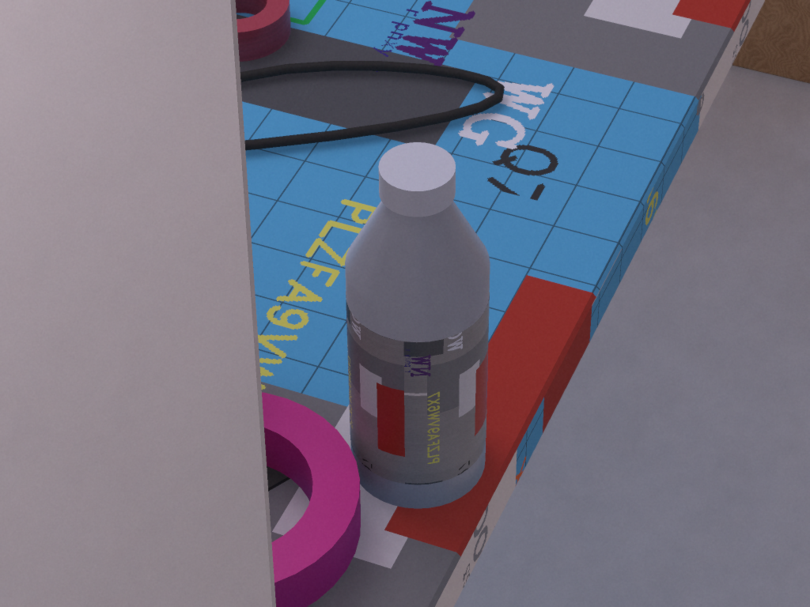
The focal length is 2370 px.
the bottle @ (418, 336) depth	94.1 cm
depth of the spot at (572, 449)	208.8 cm
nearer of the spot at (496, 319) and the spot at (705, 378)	the spot at (496, 319)
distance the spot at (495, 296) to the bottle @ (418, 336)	17.2 cm
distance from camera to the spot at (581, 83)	122.7 cm
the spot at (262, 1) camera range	126.1 cm
